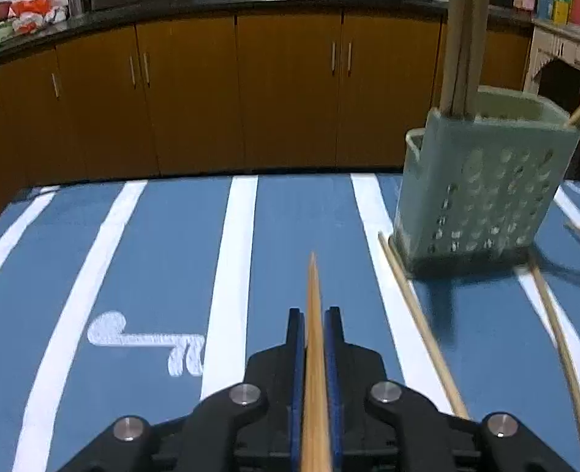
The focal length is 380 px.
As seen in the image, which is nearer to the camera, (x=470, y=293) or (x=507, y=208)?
(x=507, y=208)

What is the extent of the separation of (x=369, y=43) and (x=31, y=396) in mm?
1372

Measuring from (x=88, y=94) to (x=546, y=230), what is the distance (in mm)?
1549

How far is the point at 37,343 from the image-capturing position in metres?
0.24

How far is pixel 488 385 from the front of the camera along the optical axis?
0.698ft

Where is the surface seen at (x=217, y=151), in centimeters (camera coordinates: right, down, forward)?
(-29.8, -34.5, 149.5)

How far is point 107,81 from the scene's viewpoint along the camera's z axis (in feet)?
4.12

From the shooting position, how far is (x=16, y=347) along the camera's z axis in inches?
9.21

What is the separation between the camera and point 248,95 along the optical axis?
4.388 feet

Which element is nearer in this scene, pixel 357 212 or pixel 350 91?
pixel 357 212

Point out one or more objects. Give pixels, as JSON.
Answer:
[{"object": "chopstick", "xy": [316, 380]}]

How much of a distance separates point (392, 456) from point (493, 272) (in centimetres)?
27.9

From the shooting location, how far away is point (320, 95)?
4.407ft

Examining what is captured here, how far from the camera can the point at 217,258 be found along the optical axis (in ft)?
1.04

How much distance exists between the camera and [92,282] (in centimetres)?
29.3

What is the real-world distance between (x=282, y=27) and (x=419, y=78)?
0.55m

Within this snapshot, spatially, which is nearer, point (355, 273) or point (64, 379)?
point (64, 379)

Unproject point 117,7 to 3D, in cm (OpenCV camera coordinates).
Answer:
(-86.4, -110.6, 145.3)
